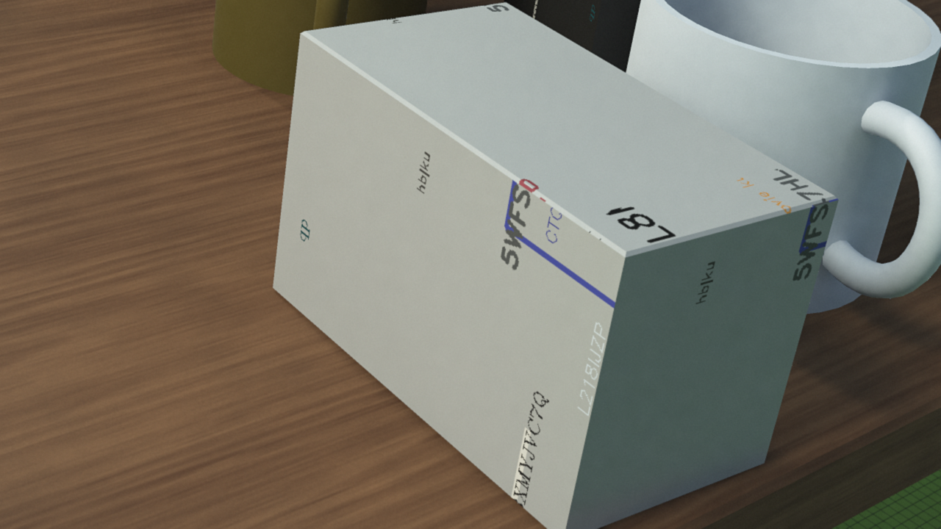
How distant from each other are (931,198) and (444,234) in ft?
0.46

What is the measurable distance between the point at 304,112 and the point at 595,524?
13.0cm

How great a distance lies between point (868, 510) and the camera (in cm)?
174.9

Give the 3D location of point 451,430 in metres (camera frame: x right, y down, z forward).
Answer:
(-0.005, 0.040, 0.426)

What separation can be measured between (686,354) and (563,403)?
31mm

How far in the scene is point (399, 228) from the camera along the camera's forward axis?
42.6 centimetres

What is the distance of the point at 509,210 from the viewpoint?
0.39 meters

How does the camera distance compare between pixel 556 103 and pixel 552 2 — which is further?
pixel 552 2

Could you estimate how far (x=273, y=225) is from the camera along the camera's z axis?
51.2 centimetres

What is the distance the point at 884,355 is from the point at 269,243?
0.18 meters

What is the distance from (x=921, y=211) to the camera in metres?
0.47

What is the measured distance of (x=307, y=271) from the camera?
46.4cm

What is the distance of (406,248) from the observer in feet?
1.40

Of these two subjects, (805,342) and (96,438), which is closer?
(96,438)

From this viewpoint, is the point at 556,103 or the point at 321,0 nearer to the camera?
the point at 556,103

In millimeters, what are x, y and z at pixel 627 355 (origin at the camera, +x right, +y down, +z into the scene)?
(34, 20, 381)

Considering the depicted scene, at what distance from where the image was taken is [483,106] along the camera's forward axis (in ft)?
1.37
